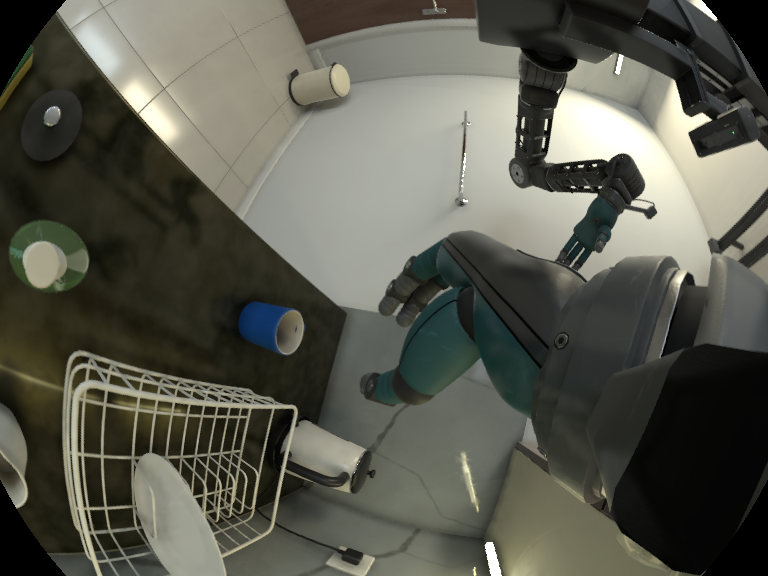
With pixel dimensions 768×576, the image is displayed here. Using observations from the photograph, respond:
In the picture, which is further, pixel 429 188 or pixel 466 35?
pixel 466 35

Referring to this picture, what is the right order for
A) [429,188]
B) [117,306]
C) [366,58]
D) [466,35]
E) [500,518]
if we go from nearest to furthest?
[117,306] → [500,518] → [429,188] → [466,35] → [366,58]

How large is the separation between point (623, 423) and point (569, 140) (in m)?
1.512

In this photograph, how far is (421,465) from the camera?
0.603 metres

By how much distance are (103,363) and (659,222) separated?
66.58 inches

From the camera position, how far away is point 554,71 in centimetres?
30.3

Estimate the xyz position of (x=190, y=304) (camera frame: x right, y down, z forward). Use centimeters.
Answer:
(-28.5, 2.4, 30.6)

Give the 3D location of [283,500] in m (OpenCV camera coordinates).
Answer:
(-0.284, 0.601, 0.517)

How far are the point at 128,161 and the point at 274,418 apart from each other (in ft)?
1.879

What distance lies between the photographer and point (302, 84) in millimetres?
1306

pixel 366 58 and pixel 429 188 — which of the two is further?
pixel 366 58

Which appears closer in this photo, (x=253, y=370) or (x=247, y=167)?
(x=253, y=370)

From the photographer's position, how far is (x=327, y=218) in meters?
1.040

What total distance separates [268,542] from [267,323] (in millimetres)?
488

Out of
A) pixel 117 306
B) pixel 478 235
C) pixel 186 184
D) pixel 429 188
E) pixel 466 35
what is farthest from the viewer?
pixel 466 35

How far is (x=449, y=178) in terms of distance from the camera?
3.201ft

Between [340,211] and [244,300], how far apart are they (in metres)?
0.712

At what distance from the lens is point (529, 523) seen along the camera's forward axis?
0.925ft

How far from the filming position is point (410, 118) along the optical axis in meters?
1.222

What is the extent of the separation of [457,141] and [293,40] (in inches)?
59.37

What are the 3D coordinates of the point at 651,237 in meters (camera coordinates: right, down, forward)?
(1.119, -0.211, 0.649)

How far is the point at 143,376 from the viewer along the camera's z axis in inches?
8.26

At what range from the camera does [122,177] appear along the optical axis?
0.560ft
